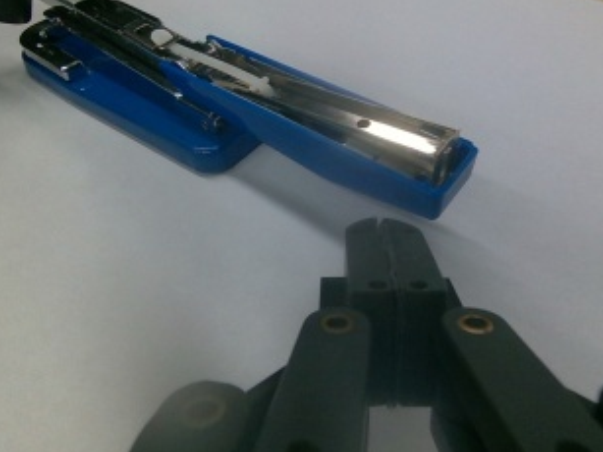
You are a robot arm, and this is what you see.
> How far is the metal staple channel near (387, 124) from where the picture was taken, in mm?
The distance between the lens and the metal staple channel near (387, 124) is 119 millimeters.
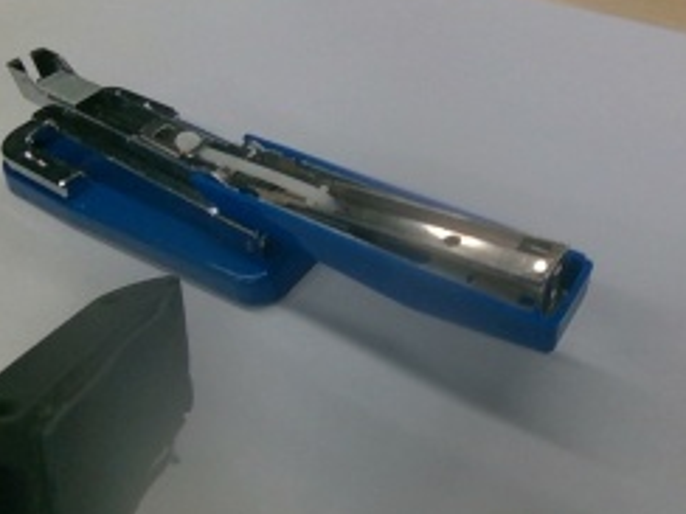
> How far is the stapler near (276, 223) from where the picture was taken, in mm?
The distance between the lens and the stapler near (276, 223) is 172 millimeters.
